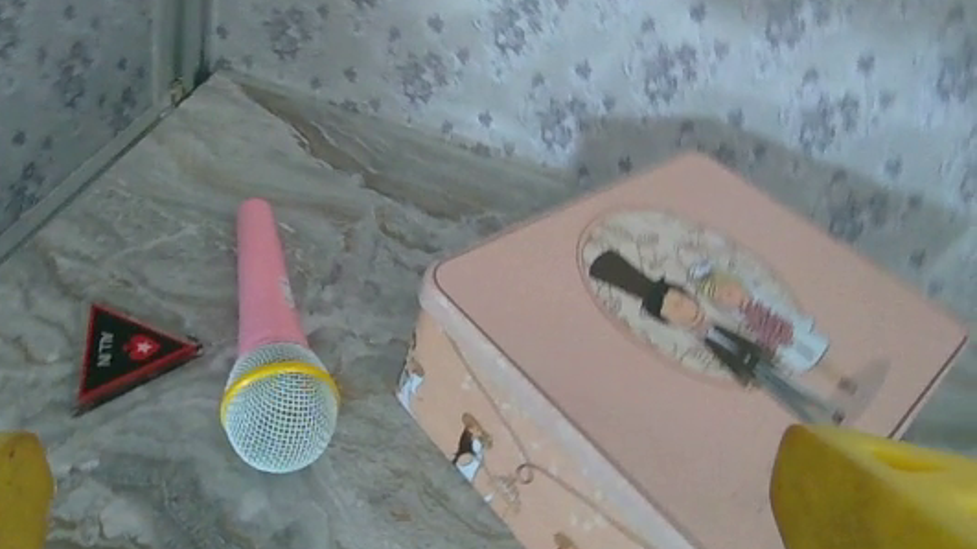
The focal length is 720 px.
**Question:** sideways offset the pink microphone at (x=280, y=404) vs gripper
**Answer:** The off-center distance of the pink microphone at (x=280, y=404) from the gripper centerline is 5.3 cm to the left.

**Question:** Does the TCP fall short of the pink microphone at (x=280, y=404) after 8 cm along its heading? Answer yes or no.
**Answer:** yes

